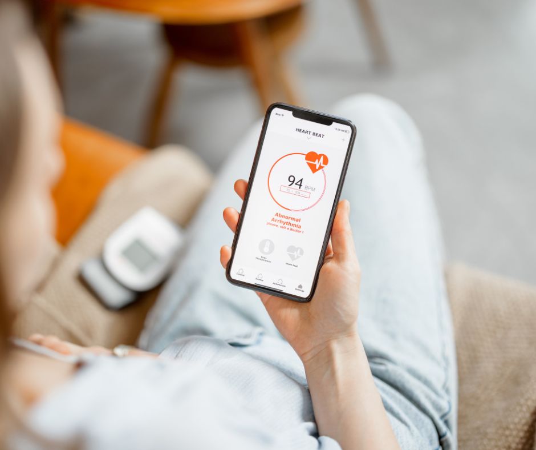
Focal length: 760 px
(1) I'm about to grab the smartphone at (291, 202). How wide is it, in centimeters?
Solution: 6.7 centimeters
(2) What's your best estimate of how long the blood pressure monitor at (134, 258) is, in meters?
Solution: 0.098 meters
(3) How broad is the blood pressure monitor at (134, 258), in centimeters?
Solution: 6.3 centimeters
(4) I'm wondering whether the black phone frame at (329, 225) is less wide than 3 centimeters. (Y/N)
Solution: N
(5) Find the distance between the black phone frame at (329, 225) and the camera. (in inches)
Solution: 22.1 inches
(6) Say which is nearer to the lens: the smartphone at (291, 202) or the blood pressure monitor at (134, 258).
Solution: The smartphone
